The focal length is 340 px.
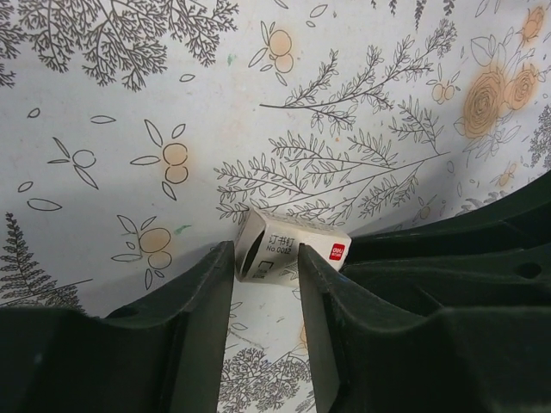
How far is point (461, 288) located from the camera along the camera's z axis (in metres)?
0.147

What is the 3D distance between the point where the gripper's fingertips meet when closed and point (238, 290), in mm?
33

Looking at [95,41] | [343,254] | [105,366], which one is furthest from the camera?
[343,254]

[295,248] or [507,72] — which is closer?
[295,248]

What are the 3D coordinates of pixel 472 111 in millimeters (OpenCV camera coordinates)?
(127, -61, 209)

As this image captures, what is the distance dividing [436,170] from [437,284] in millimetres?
90

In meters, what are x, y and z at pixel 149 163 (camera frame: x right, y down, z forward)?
(-0.045, -0.017, 0.127)

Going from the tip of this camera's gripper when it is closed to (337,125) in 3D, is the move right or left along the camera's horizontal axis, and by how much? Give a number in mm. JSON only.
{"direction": "right", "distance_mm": 35}

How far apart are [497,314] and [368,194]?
16.1cm

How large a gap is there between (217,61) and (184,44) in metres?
0.013

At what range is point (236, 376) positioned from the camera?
0.629ft

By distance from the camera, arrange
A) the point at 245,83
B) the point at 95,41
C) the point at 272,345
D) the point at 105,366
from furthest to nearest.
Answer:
the point at 272,345 → the point at 245,83 → the point at 95,41 → the point at 105,366

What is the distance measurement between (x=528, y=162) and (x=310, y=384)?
0.790 ft

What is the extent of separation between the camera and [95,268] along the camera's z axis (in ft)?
0.430

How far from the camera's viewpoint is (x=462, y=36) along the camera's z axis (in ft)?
0.597

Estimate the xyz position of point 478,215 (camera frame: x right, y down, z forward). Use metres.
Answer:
(0.111, 0.003, 0.177)

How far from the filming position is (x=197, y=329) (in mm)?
79

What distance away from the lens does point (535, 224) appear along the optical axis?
16.2cm

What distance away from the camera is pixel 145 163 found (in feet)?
0.414

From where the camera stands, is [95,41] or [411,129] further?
[411,129]

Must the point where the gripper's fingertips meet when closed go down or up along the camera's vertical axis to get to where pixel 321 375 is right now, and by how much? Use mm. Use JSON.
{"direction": "down", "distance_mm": 26}

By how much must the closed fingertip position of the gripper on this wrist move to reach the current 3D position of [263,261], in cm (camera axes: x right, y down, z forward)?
(-0.1, 0.5, 0.0)

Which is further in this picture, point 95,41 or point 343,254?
point 343,254

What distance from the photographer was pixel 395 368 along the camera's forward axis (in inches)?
1.88

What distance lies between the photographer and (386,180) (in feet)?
0.634

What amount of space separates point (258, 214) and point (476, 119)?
163mm

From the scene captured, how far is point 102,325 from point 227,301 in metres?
0.097
